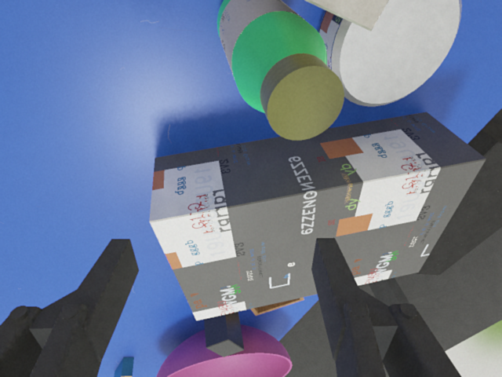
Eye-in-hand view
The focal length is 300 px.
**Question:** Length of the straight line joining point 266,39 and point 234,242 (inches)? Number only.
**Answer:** 5.9

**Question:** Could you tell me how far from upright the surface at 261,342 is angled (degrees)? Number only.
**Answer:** 19

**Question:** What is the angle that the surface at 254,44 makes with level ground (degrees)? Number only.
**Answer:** 69

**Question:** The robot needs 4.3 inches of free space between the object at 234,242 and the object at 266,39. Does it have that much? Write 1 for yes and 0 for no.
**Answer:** 0

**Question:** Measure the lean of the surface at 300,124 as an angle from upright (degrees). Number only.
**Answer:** 90

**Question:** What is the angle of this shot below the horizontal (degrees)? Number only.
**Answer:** 46

